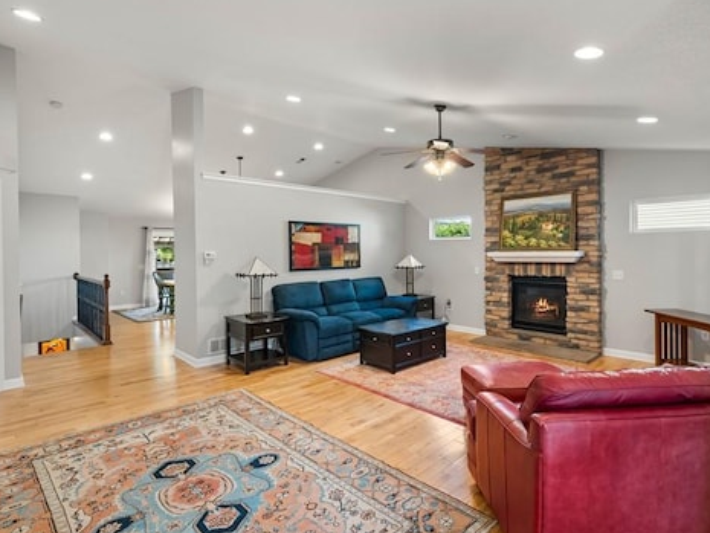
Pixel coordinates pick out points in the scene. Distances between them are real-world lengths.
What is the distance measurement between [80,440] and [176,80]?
12.1 ft

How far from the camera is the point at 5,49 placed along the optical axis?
4.38 metres

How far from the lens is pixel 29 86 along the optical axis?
17.1 feet

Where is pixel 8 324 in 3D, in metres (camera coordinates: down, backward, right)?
(0.58, -4.61, -3.49)

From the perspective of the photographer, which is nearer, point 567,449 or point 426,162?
point 567,449

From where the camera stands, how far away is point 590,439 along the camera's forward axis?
165 centimetres

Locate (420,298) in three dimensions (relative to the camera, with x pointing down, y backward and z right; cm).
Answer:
(53, -721, 110)

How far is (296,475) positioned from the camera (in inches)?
111

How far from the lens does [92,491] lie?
269 cm

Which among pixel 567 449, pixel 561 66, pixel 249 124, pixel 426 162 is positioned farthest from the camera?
pixel 249 124

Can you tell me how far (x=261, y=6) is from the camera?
2.66m

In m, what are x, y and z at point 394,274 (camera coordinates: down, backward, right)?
(0.14, -8.11, 0.75)

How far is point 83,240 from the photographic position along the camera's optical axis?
34.6ft

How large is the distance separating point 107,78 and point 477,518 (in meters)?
5.69

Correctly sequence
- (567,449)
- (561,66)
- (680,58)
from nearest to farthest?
(567,449), (680,58), (561,66)

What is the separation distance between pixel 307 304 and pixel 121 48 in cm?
364

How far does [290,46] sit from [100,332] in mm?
6144

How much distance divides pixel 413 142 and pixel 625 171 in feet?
9.95

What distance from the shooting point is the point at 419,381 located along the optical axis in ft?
15.5

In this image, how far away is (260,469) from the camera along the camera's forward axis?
290 centimetres

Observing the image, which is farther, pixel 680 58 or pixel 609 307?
pixel 609 307

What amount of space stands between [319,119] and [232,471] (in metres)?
4.60

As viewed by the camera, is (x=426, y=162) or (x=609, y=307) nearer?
(x=426, y=162)
